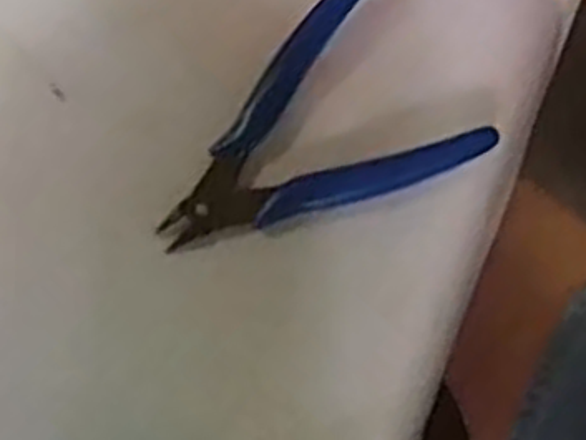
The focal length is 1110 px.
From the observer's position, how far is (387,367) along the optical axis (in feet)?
1.291

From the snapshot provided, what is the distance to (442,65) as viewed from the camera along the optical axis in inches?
16.49

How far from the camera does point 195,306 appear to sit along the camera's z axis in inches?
15.59

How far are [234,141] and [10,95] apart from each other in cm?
8.5

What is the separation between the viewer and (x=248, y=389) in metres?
0.387

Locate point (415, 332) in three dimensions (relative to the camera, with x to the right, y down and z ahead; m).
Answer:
(0.044, 0.040, 0.399)

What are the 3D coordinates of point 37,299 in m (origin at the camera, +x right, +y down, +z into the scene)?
(-0.090, 0.028, 0.396)

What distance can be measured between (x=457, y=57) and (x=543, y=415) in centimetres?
23.6

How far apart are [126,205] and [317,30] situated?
0.098 m

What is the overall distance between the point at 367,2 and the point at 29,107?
13.3cm

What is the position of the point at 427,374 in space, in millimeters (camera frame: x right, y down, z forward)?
(48, 55, 401)

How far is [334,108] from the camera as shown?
41.7 centimetres

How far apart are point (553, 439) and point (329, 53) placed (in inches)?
9.82

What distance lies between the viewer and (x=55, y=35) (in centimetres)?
41.9

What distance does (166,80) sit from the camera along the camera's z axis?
41.6cm

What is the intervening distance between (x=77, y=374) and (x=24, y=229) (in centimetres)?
5.5

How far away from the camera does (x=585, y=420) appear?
55.0 cm

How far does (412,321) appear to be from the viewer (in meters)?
0.400
